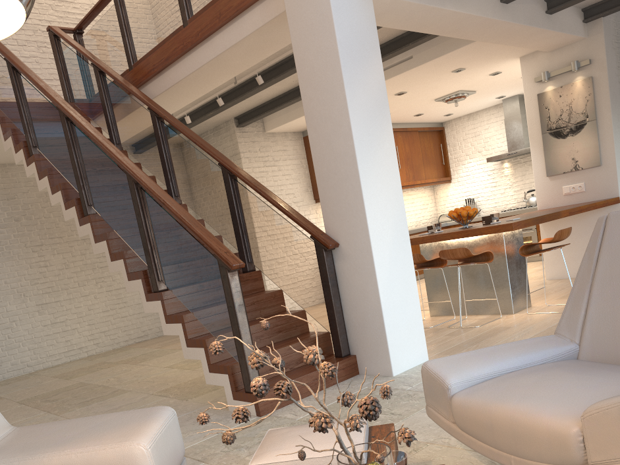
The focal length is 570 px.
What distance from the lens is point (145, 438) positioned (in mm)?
2149

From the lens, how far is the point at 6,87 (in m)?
6.36

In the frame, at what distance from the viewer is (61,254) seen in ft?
27.6

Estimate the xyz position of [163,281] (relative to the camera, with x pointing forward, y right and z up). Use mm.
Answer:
(4549, -1163, -386)

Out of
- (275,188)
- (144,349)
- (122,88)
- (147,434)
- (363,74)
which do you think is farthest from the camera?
(275,188)

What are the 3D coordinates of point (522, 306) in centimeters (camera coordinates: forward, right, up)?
(583, 218, -75)

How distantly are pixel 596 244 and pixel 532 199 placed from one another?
796cm

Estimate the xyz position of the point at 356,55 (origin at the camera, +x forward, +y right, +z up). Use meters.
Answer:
(4.30, 0.32, 1.22)

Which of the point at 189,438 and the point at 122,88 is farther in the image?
the point at 122,88

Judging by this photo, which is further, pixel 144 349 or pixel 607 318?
pixel 144 349

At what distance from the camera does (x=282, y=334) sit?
15.1ft

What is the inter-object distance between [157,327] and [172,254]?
5.25m

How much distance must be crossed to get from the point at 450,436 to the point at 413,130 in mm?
8768

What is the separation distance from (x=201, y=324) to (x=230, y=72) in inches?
112

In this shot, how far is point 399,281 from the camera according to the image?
171 inches

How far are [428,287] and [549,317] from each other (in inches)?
58.7

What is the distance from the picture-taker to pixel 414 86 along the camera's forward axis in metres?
8.07

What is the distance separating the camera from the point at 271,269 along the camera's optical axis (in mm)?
4963

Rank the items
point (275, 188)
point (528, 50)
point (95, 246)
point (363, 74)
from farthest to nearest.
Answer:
point (275, 188) → point (528, 50) → point (95, 246) → point (363, 74)

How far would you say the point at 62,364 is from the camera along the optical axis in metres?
8.08

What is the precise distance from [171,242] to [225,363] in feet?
3.27

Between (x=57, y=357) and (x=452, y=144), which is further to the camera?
(x=452, y=144)

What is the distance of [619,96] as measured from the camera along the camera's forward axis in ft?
23.2
